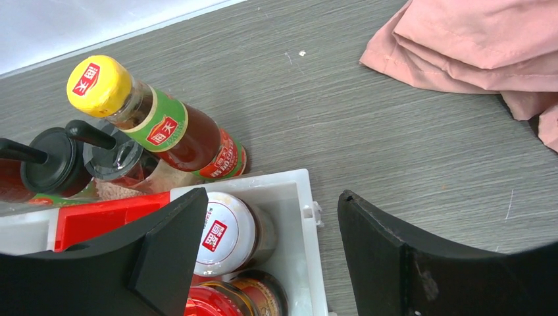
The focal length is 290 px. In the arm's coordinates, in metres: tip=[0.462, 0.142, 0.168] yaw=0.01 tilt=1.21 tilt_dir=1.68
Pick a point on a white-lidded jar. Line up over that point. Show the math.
White-lidded jar: pixel (239, 236)
Spot straight below the gripper: (296, 215)
Error right in the image ~ -0.037 m
Error up in the image ~ -0.017 m
Image right, in the arm's axes = (cos(yaw), sin(yaw)) = (cos(0.01), sin(0.01)) = (1.000, 0.010)
Image up, in the arm's axes = (-sin(yaw), cos(yaw)) = (-0.010, 1.000)
Move = error right * image right + error up * image up = -0.037 * (1.000, 0.010) + (-0.017) * (-0.010, 1.000) = (-0.037, -0.017) m
Target = tip + move = (0.462, 0.142) + (-0.037, -0.017) = (0.425, 0.125) m
Length of the move = sqrt((-0.037)**2 + (-0.017)**2) = 0.041 m
Already lined up (within 0.02 m)? 0.041 >= 0.02, so no
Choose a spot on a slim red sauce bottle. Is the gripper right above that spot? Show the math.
Slim red sauce bottle: pixel (171, 128)
Spot straight below the gripper: (296, 215)
Error right in the image ~ -0.070 m
Error up in the image ~ 0.052 m
Image right, in the arm's axes = (cos(yaw), sin(yaw)) = (cos(0.01), sin(0.01)) = (1.000, 0.010)
Image up, in the arm's axes = (-sin(yaw), cos(yaw)) = (-0.010, 1.000)
Move = error right * image right + error up * image up = -0.070 * (1.000, 0.010) + 0.052 * (-0.010, 1.000) = (-0.071, 0.051) m
Target = tip + move = (0.462, 0.142) + (-0.071, 0.051) = (0.391, 0.193) m
Length of the move = sqrt((-0.071)**2 + 0.051**2) = 0.087 m
Lined up (within 0.02 m)? 0.087 >= 0.02, so no
